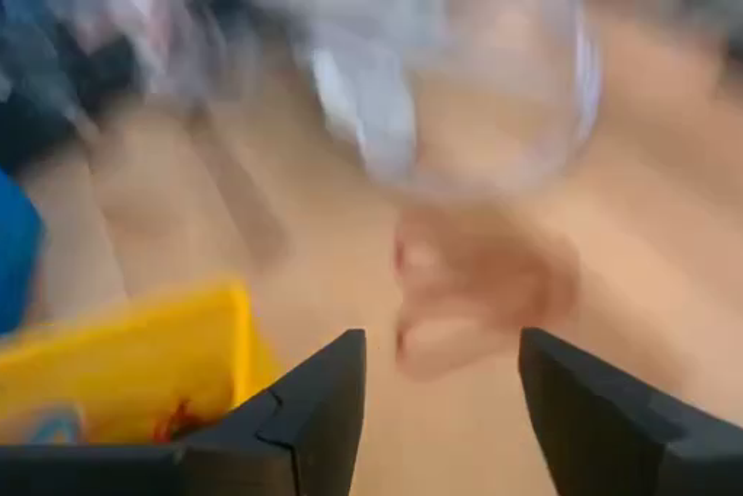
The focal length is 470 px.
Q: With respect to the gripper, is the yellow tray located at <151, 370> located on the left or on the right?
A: left
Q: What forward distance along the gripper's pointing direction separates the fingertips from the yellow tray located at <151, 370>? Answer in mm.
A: 65 mm
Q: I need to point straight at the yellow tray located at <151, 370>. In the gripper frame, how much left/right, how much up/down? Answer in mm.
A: left by 112 mm, down by 48 mm
